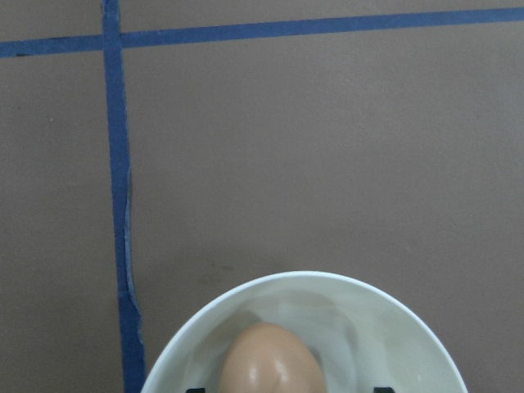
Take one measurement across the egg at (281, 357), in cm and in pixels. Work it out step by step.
Real size ≈ 3.8 cm
Edge pixels: (225, 357), (315, 357)
Size in the image = 315 - 225 = 90 px
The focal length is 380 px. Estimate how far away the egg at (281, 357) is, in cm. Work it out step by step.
Distance = focal length × real size / size in the image = 380 × 3.8 / 90 = 16.0 cm
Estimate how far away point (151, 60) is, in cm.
21.2
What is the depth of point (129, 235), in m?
0.188
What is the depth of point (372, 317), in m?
0.167
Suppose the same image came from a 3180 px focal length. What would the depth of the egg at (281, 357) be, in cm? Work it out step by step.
Distance = focal length × real size / size in the image = 3180 × 3.8 / 90 = 134.3 cm
